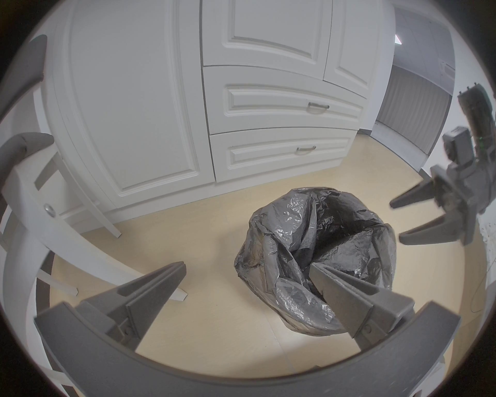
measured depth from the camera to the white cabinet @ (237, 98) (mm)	309
